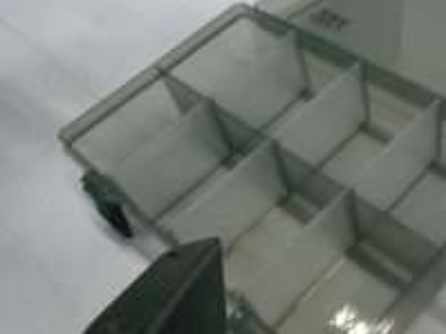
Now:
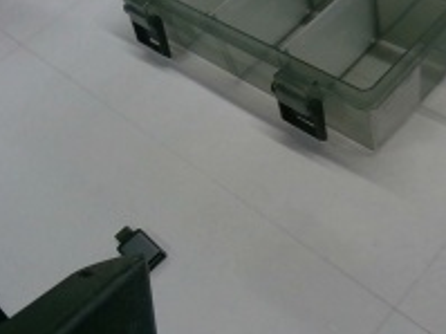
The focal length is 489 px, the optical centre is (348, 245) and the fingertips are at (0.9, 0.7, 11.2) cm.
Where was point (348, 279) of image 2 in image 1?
out of view
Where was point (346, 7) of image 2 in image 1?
[323, 225]
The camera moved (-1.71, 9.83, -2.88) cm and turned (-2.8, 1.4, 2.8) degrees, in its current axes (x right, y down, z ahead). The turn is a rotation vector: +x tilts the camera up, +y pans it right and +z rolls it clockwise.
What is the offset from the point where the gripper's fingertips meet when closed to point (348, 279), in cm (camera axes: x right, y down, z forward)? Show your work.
In image 1: out of view, so can't triangulate
Depth by eye ≈ 20.7 cm
Right of the camera = (x - centre x) × depth / focal length = (348 - 348) × 20.7 / 489 = 0.0 cm
Down from the camera = (y - centre y) × depth / focal length = (279 - 245) × 20.7 / 489 = 1.4 cm
From the fingertips = (right, down, depth) - fingertips = (0.0, 1.4, 20.7) - (0.9, 0.7, 11.2) = (-0.9, 0.7, 9.5) cm
Would closing now pinch that exact spot? no
